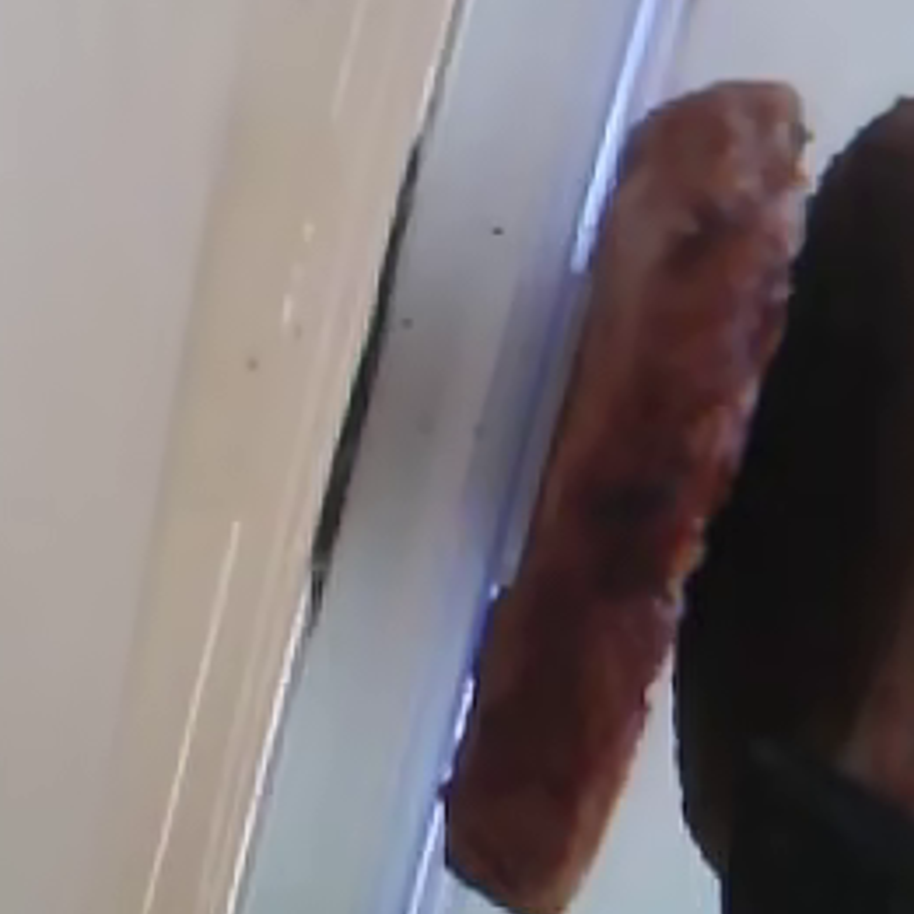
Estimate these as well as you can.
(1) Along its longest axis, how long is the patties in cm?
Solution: ~8.2cm
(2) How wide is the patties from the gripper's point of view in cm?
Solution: ~1.5cm
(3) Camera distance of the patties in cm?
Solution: ~14.3cm
